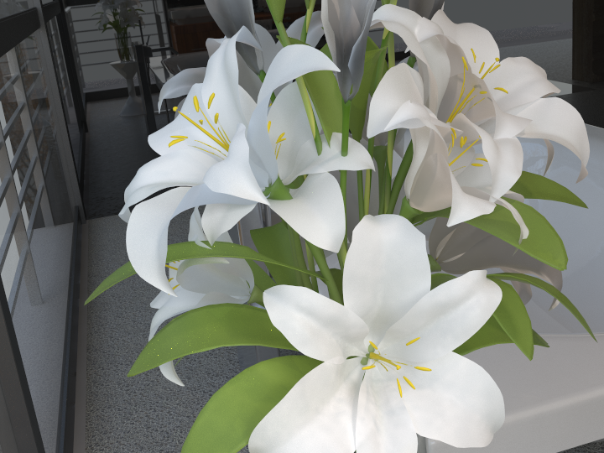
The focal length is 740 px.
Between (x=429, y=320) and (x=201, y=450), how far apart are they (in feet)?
0.65

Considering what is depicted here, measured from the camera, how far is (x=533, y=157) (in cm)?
268

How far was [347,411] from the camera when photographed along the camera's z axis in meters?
0.58

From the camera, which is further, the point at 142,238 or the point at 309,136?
the point at 309,136

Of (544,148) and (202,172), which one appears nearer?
(202,172)

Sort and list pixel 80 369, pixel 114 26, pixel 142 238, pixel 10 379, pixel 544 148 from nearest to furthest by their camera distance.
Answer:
pixel 142 238 < pixel 10 379 < pixel 80 369 < pixel 544 148 < pixel 114 26

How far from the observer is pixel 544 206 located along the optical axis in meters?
2.61

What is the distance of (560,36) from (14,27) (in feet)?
10.4

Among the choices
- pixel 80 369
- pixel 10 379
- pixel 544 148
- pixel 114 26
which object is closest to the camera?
pixel 10 379

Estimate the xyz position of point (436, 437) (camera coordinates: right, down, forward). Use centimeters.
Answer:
(10, 16, 56)

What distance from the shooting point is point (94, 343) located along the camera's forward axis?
2.58 m

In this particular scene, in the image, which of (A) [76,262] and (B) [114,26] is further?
(B) [114,26]

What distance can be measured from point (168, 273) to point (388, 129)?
264cm

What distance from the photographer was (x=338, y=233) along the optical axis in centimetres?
59

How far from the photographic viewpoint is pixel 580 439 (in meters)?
1.11

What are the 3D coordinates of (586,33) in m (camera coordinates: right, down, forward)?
(1.73, -1.17, 4.39)

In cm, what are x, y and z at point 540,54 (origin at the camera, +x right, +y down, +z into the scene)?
(143, -103, 435)

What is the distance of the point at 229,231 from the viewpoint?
1.91m

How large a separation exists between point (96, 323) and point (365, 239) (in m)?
2.33

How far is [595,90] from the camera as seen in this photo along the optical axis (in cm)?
452

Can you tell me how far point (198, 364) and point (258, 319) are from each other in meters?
1.76

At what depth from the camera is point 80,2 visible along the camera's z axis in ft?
11.9

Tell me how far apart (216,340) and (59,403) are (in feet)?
6.76
